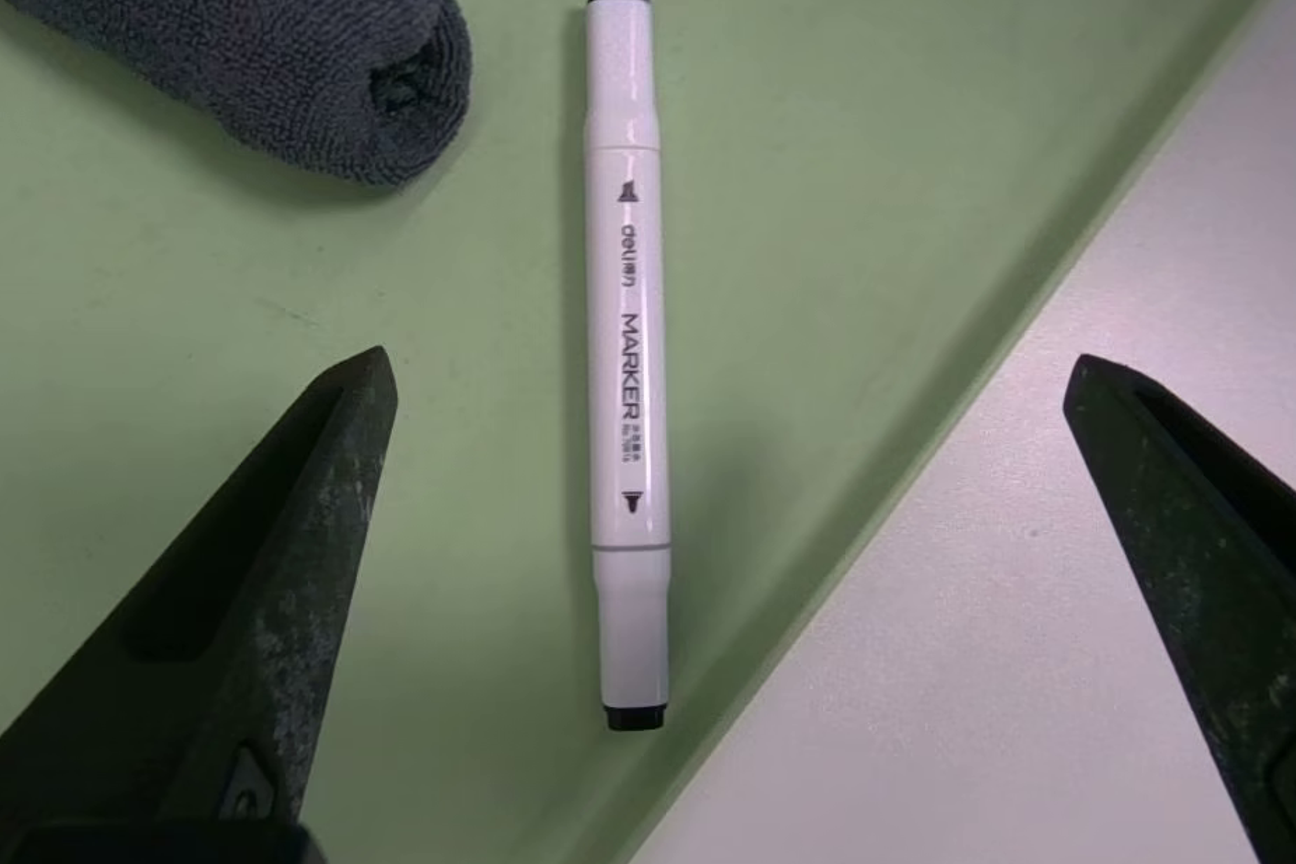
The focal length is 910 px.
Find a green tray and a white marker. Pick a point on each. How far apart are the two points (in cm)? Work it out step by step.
Green tray: at (72, 284), depth ≈ 18.8 cm
White marker: at (631, 502), depth ≈ 17.8 cm
Difference across the image ≈ 12.6 cm
Depth difference = 18.8 - 17.8 = 1.0 cm
Total distance = √(difference across the image² + depth difference²) = √(12.6² + 1.0²) = 12.6 cm
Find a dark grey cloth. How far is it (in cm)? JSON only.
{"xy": [270, 7], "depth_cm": 14.5}
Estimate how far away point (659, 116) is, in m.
0.20
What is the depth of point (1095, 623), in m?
0.20
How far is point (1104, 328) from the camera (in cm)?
20.3
